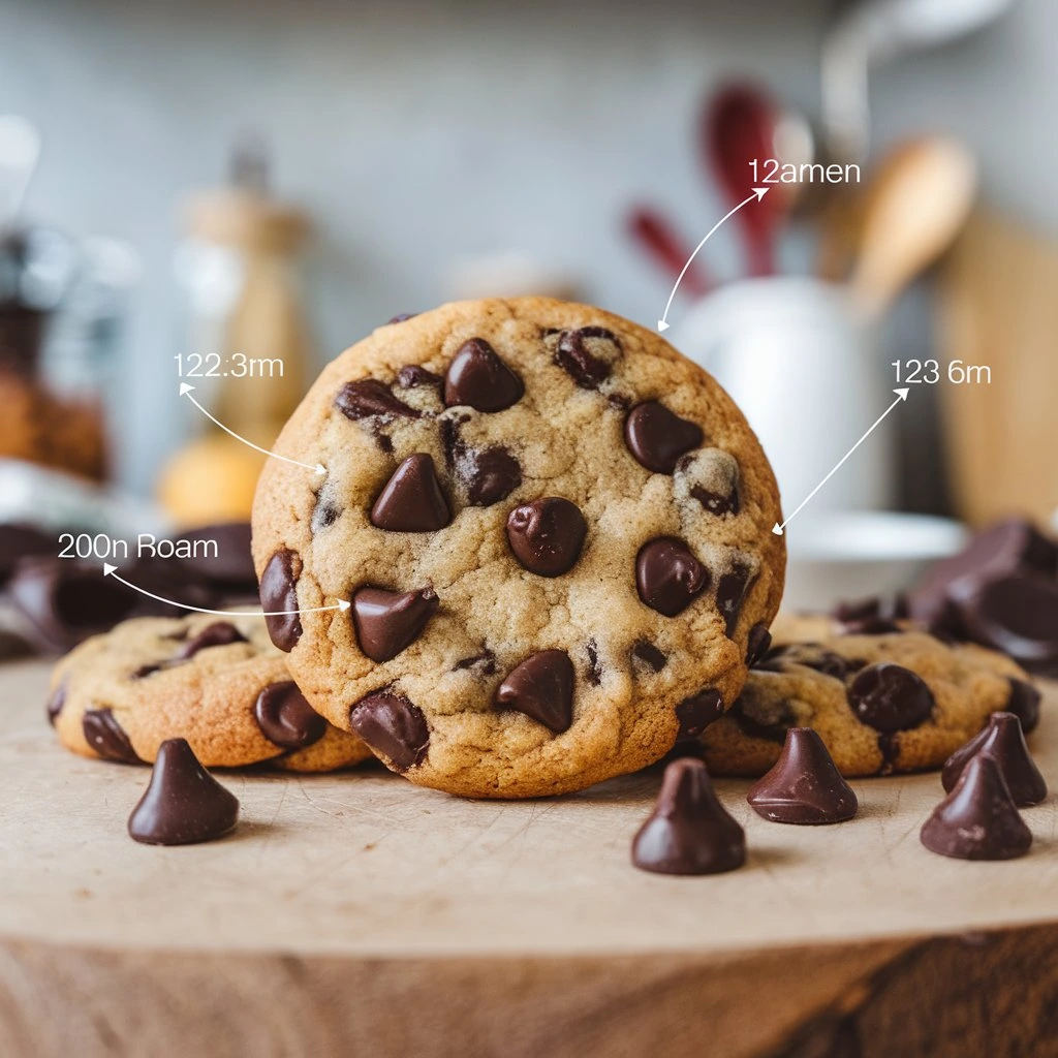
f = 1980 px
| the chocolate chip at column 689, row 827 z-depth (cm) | 27 |
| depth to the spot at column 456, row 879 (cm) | 26 |
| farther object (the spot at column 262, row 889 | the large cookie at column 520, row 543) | large cookie at column 520, row 543 |
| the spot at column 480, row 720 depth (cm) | 30 |
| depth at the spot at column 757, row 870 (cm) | 27 |
